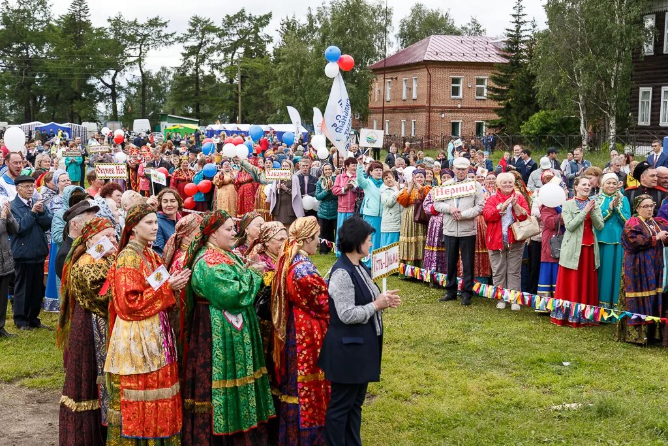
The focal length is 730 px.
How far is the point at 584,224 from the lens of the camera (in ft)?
29.3

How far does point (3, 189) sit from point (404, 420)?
632 centimetres

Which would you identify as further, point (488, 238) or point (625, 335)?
point (488, 238)

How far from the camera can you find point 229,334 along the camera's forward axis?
516 cm

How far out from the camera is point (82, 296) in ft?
17.6

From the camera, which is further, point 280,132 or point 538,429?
point 280,132

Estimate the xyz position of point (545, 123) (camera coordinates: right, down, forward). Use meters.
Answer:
(11.45, -5.40, 39.59)

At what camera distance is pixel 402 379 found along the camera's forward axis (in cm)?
732

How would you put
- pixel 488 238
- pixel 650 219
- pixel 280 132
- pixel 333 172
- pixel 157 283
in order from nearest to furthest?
pixel 157 283 → pixel 650 219 → pixel 488 238 → pixel 333 172 → pixel 280 132

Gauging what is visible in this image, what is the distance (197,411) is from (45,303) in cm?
605

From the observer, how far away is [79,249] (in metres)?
5.53

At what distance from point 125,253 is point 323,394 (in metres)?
1.77

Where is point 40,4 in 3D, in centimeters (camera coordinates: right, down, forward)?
(-3071, -2282, 7669)

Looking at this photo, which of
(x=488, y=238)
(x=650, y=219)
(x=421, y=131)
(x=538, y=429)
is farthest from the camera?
(x=421, y=131)

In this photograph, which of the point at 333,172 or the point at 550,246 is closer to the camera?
the point at 550,246

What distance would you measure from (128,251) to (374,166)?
26.1 feet

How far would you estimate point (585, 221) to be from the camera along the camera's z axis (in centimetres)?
895

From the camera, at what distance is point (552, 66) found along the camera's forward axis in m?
36.1

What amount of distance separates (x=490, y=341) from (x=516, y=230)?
6.08 feet

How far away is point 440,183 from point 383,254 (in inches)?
282

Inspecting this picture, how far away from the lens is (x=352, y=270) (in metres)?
4.99

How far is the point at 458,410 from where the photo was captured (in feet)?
21.2

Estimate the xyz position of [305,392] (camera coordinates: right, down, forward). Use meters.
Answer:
(-0.21, 1.24, 5.37)
